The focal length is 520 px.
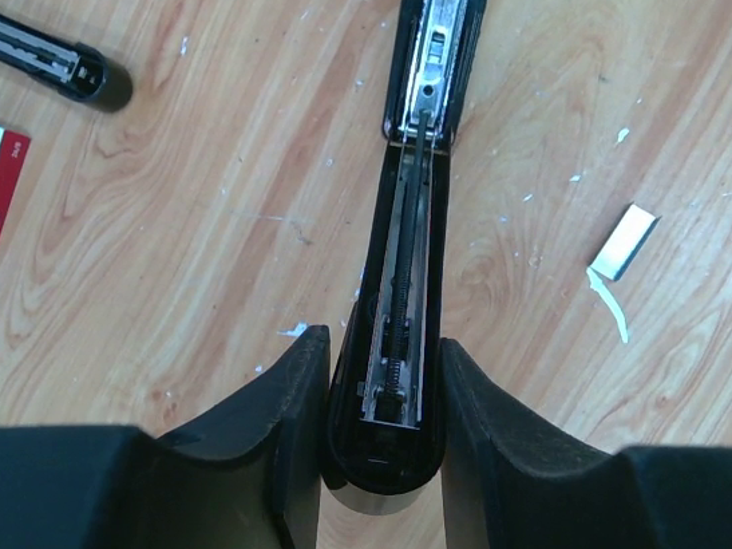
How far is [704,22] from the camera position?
0.691ft

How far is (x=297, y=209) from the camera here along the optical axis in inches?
9.95

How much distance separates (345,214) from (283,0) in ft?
0.37

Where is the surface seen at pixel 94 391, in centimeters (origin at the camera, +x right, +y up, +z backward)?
(-14.2, -6.1, -27.7)

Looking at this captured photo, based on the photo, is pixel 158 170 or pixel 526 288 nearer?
pixel 526 288

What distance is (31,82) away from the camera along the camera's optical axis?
0.30 metres

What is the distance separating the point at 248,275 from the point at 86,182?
109 mm

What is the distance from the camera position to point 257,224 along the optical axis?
10.15 inches

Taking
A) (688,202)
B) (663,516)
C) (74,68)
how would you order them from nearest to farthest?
(663,516) → (688,202) → (74,68)

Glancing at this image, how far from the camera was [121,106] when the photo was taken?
278mm

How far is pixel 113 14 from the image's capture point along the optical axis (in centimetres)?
28.6

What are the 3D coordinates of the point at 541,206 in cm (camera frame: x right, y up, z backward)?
(7.6, 2.9, -22.4)

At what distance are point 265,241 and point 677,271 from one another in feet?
0.60

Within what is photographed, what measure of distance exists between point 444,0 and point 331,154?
8.4 cm

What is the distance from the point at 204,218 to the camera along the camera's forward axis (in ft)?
0.87

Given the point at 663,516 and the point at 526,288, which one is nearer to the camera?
the point at 663,516

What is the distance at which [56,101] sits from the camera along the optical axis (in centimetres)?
29.3

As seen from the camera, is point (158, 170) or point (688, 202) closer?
point (688, 202)

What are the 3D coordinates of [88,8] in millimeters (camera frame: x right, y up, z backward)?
(-151, 145, -291)

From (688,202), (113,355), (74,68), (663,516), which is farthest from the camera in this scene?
(113,355)

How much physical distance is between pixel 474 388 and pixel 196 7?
0.26m

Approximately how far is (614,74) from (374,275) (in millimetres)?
154

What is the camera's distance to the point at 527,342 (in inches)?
8.73
